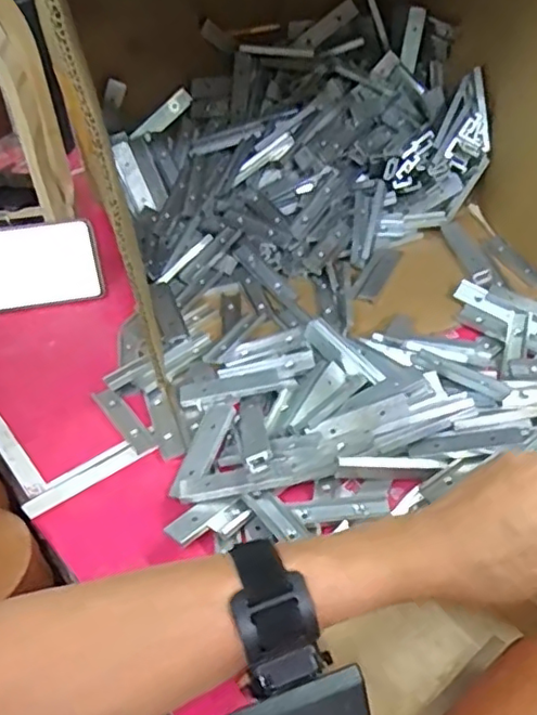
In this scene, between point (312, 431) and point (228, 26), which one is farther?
point (228, 26)

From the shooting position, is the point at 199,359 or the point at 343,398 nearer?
the point at 343,398

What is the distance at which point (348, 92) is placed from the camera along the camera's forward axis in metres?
0.715

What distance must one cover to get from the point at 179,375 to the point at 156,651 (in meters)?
0.299

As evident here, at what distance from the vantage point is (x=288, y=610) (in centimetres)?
28.8

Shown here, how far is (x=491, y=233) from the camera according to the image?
66.8 cm

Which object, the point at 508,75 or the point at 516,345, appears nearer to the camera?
the point at 516,345

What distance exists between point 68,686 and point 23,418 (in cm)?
31.1

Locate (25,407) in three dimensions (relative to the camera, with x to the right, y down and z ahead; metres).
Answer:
(-0.200, 0.042, 0.539)

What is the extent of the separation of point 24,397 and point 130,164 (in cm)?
28.9

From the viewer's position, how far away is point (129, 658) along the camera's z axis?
0.262 metres

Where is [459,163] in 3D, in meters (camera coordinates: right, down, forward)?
(0.191, -0.193, 0.651)

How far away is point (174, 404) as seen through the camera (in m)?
0.515

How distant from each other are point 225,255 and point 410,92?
0.274 metres

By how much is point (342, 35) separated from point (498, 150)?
22.1 centimetres

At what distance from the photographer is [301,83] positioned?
68.1cm

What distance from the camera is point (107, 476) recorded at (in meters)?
0.485

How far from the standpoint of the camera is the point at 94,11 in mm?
610

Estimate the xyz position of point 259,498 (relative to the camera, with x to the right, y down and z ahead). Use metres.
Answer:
(-0.006, 0.098, 0.441)

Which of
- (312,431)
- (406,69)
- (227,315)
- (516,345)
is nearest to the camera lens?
(312,431)

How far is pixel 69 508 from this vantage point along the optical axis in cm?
46.6

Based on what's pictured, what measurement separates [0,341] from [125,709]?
41.9cm

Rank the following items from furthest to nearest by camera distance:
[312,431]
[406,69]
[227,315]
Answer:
1. [406,69]
2. [227,315]
3. [312,431]
